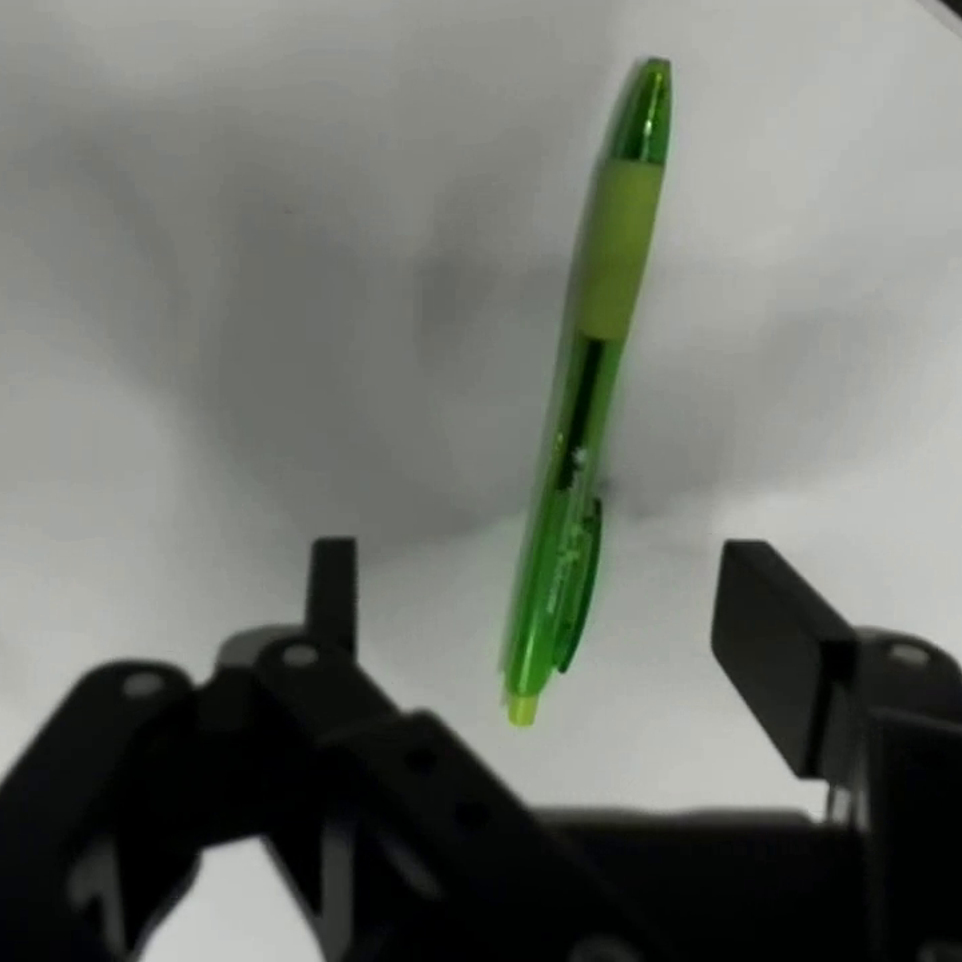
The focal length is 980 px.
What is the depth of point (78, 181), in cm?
18.5
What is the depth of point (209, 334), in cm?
19.5
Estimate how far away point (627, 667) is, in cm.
22.0
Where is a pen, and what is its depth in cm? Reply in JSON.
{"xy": [584, 398], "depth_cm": 18.9}
